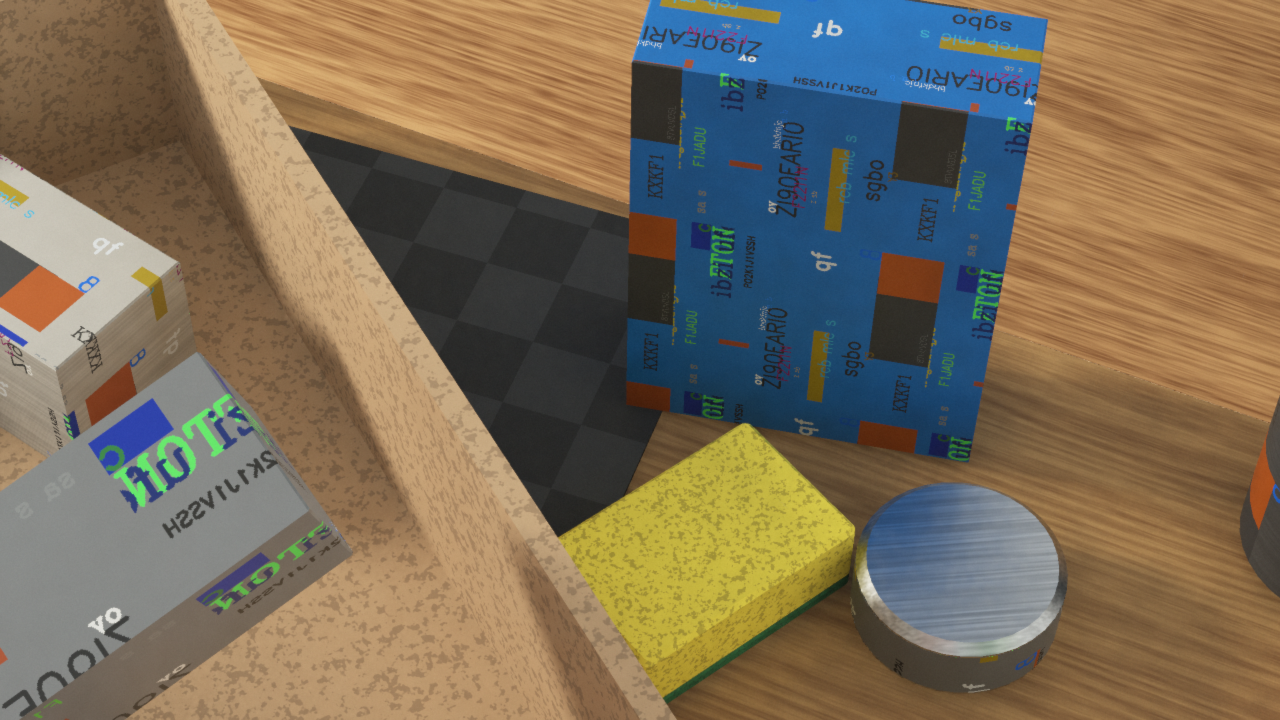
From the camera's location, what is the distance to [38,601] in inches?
32.90

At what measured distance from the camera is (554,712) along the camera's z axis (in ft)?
3.175

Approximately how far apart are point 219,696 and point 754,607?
0.214m

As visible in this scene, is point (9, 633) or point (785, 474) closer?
point (9, 633)

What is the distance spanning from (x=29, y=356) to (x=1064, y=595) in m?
0.425

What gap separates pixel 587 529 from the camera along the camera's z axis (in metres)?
1.015

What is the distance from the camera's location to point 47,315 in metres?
1.029

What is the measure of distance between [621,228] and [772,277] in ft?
0.538

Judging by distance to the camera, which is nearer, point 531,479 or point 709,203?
point 709,203

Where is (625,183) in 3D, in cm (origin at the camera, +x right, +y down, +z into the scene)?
(-1.2, -14.9, 214.0)

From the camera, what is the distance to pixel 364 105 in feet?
7.199

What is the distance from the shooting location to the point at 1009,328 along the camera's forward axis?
6.705 ft

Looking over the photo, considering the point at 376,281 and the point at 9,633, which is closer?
the point at 9,633

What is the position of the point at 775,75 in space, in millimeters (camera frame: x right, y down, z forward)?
(50, -105, 941)

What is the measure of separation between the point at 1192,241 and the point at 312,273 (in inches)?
47.65

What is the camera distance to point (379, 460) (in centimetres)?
107.4

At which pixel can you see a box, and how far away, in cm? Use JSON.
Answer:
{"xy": [825, 212], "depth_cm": 98.6}

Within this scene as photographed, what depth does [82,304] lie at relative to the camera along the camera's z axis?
103.3 cm
